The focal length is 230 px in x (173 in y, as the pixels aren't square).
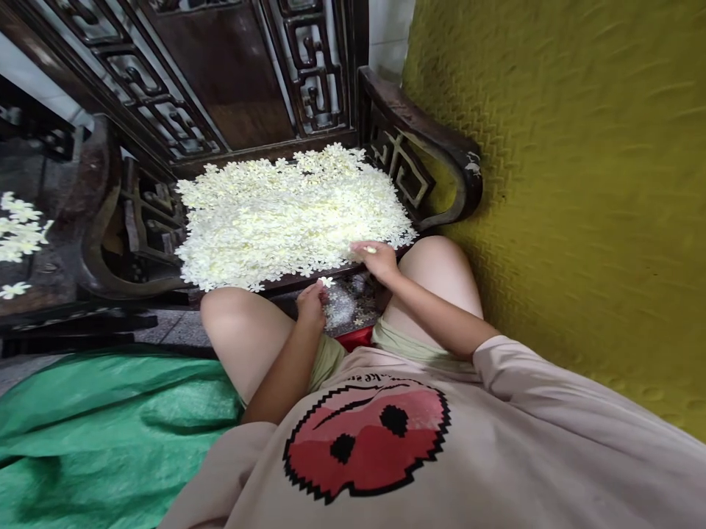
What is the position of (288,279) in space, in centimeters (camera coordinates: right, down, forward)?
(-15.2, 4.8, 54.2)

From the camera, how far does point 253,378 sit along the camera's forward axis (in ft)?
1.184

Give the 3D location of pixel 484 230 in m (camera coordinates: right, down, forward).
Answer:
(0.236, -0.080, 0.424)

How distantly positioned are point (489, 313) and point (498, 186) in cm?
33.5

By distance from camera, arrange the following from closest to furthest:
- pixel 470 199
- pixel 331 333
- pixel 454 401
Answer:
pixel 454 401 → pixel 470 199 → pixel 331 333

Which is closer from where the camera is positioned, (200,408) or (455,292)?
(455,292)

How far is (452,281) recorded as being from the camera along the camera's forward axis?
416 mm

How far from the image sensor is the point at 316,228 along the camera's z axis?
478mm

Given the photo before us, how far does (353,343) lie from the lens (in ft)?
1.747

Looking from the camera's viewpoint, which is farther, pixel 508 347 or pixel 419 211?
pixel 419 211

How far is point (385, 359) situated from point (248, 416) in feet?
0.700

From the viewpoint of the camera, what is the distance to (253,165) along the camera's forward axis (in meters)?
0.646

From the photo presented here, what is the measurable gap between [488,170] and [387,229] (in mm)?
258

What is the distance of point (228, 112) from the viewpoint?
0.510 metres

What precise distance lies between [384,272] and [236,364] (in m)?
0.313

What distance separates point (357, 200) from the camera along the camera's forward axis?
1.767ft

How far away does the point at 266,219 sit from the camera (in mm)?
437

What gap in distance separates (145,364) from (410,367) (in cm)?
61.9

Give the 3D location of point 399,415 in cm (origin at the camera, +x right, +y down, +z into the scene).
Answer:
(4.4, 19.2, 22.3)

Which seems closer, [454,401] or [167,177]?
[454,401]

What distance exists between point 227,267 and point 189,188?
354 millimetres

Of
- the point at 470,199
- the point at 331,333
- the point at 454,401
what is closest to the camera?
the point at 454,401

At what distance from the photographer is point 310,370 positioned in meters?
0.369
